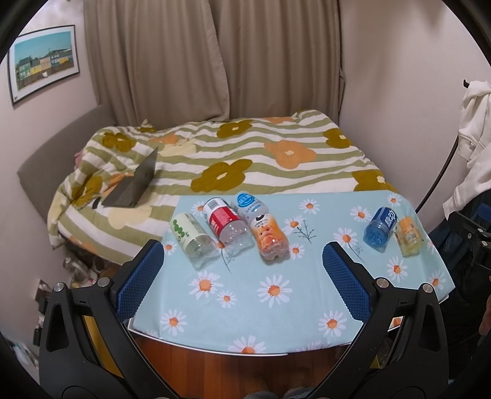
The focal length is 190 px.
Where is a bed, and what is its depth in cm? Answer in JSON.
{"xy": [260, 160], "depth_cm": 92.8}
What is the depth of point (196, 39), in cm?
106.3
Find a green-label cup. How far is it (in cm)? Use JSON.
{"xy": [190, 237], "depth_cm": 35.2}
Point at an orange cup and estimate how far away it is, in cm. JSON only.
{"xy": [264, 232], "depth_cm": 36.0}
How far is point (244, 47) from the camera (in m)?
1.182
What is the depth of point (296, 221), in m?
0.439
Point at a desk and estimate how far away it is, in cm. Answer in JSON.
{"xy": [307, 307], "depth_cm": 28.0}
